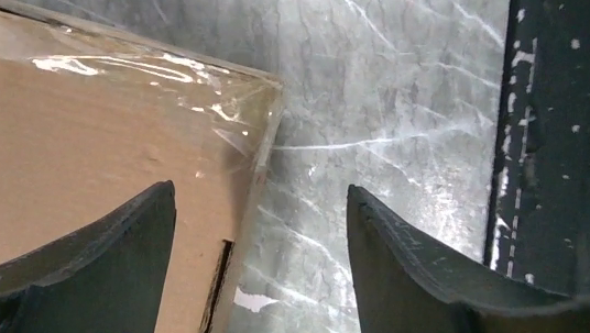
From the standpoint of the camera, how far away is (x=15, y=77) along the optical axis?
0.182 metres

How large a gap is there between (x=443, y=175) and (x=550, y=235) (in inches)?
2.41

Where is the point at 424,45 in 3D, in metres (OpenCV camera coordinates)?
(0.064, -0.060, 0.234)

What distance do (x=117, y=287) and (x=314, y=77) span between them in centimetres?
16.3

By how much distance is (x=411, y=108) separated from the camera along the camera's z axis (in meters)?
0.238

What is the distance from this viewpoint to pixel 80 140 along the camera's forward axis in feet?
0.612

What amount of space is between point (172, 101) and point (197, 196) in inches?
1.54

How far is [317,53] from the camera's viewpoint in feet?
0.773

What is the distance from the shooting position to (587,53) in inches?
9.10

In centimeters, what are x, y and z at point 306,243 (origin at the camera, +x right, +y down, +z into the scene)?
(0.6, 3.9, 24.6)

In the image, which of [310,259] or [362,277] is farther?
[310,259]

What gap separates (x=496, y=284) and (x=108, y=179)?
0.155 meters

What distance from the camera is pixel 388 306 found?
95 millimetres

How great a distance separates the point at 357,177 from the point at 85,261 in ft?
0.565

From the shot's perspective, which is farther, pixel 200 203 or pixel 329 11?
pixel 329 11

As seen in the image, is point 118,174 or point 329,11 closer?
point 118,174

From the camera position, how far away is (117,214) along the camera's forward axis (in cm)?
11.2

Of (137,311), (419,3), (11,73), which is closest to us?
(137,311)

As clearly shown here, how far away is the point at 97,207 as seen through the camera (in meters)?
0.189

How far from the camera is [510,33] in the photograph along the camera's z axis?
0.763 feet

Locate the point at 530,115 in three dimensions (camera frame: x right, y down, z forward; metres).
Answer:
(0.116, -0.025, 0.236)

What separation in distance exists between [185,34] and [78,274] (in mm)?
180

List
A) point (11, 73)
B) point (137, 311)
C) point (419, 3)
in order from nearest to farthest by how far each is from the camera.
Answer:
point (137, 311), point (11, 73), point (419, 3)
